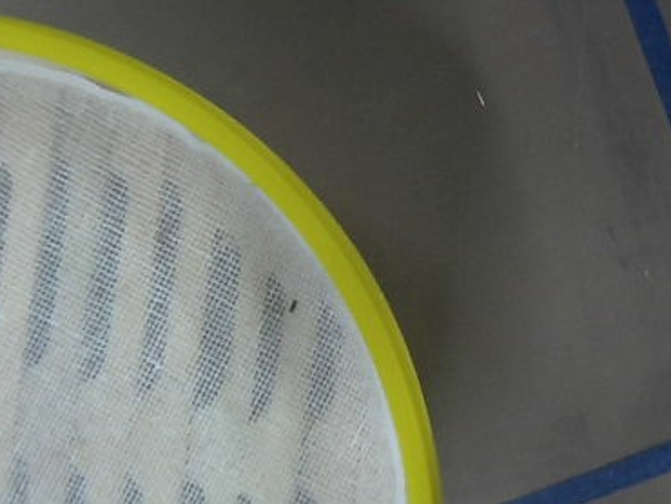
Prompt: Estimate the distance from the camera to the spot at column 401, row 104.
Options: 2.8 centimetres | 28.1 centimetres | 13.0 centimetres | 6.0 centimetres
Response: 28.1 centimetres

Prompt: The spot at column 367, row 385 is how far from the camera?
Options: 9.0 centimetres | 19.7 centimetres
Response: 19.7 centimetres

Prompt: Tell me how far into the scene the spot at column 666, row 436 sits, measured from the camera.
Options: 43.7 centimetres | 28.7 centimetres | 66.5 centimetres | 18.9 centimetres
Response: 28.7 centimetres

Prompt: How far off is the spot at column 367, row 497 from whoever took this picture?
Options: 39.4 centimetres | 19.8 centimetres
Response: 19.8 centimetres

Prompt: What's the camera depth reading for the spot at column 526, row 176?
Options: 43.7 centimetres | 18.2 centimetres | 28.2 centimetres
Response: 28.2 centimetres

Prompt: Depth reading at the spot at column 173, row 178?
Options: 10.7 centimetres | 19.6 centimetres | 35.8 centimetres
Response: 19.6 centimetres

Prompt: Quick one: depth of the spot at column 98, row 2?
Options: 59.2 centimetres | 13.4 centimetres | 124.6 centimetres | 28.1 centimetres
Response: 28.1 centimetres

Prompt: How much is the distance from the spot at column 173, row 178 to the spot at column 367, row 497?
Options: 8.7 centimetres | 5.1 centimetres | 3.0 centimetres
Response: 8.7 centimetres

